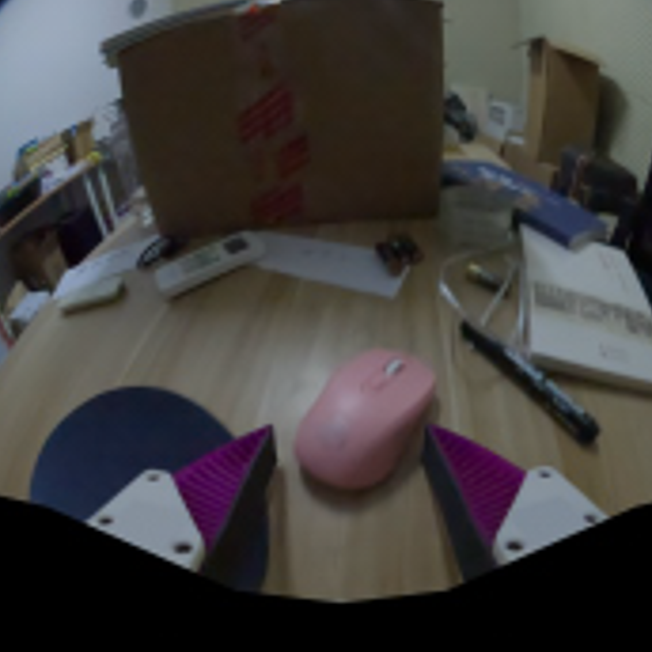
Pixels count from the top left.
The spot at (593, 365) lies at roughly 198 millimetres from the camera.
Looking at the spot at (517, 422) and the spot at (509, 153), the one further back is the spot at (509, 153).
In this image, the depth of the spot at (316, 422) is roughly 185 millimetres.
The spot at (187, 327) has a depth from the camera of 306 millimetres.
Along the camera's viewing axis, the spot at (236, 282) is 353 millimetres out.
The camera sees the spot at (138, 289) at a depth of 368 millimetres.
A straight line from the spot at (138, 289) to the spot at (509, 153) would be 2482 millimetres long.
